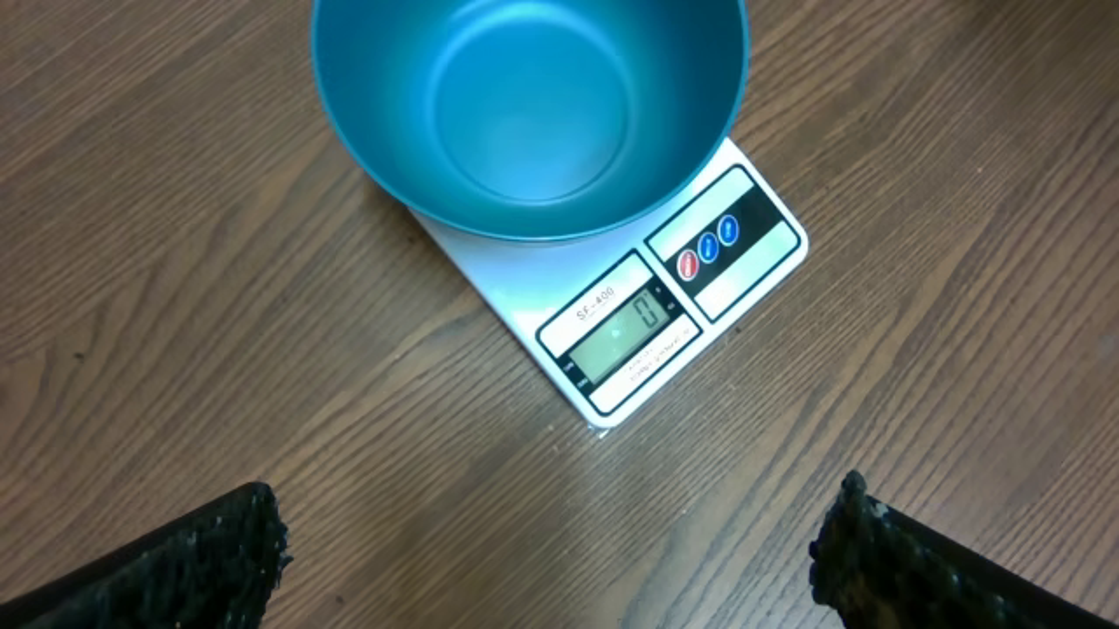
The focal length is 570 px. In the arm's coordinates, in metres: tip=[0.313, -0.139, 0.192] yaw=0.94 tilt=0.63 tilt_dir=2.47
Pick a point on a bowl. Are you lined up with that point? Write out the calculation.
Bowl: pixel (527, 123)
Spot straight below the gripper: (546, 449)
Gap right in the picture ~ -0.011 m
Gap up in the picture ~ 0.156 m
Picture right, in the arm's axes = (cos(yaw), sin(yaw)) = (cos(0.94), sin(0.94)) = (0.590, 0.808)
Picture up, in the arm's axes = (-sin(yaw), cos(yaw)) = (-0.808, 0.590)
Move = gap right * picture right + gap up * picture up = -0.011 * (0.590, 0.808) + 0.156 * (-0.808, 0.590) = (-0.133, 0.083) m
New position = tip + move = (0.313, -0.139) + (-0.133, 0.083) = (0.180, -0.056) m
Distance to move = sqrt((-0.133)**2 + 0.083**2) = 0.157 m
Lined up (within 0.02 m)? 0.157 >= 0.02, so no
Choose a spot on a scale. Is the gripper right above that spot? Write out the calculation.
Scale: pixel (651, 303)
Spot straight below the gripper: (546, 449)
Gap right in the picture ~ 0.052 m
Gap up in the picture ~ 0.074 m
Picture right, in the arm's axes = (cos(yaw), sin(yaw)) = (cos(0.94), sin(0.94)) = (0.590, 0.808)
Picture up, in the arm's axes = (-sin(yaw), cos(yaw)) = (-0.808, 0.590)
Move = gap right * picture right + gap up * picture up = 0.052 * (0.590, 0.808) + 0.074 * (-0.808, 0.590) = (-0.029, 0.086) m
New position = tip + move = (0.313, -0.139) + (-0.029, 0.086) = (0.284, -0.053) m
Distance to move = sqrt((-0.029)**2 + 0.086**2) = 0.091 m
Lined up (within 0.02 m)? 0.091 >= 0.02, so no
